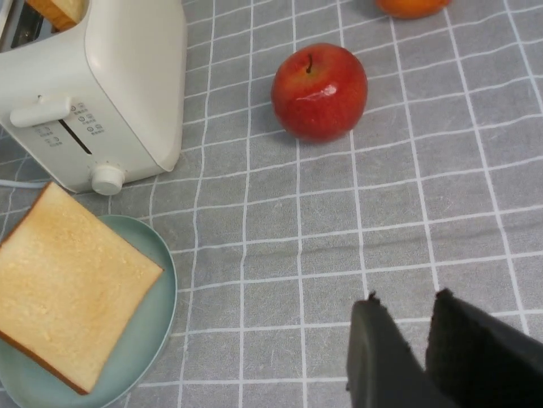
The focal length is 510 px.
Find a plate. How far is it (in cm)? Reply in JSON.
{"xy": [37, 390], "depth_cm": 45.1}
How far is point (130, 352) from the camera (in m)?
0.441
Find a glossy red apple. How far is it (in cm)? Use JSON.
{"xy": [319, 92], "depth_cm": 43.1}
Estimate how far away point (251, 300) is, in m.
0.433
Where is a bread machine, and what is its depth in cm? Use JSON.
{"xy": [82, 85], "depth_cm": 40.8}
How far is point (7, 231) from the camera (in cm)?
57.7
